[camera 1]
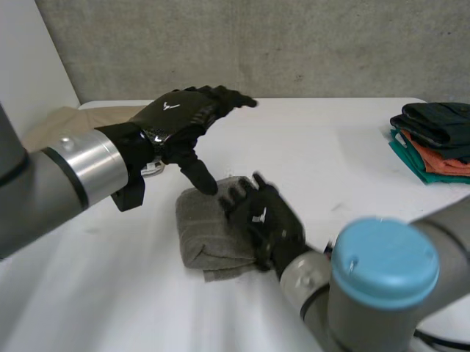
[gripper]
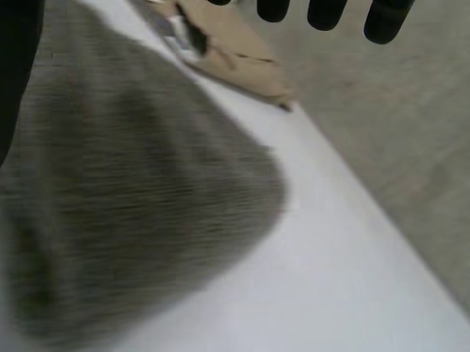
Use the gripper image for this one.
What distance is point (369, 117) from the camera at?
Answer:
0.734 m
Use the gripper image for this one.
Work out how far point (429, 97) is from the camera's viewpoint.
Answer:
0.678 m
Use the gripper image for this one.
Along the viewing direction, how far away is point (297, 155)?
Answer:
0.545 m
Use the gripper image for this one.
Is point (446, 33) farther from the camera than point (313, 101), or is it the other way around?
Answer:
Point (313, 101)
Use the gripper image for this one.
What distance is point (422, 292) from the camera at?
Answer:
0.541 m
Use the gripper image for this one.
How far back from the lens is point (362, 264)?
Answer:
0.447 m
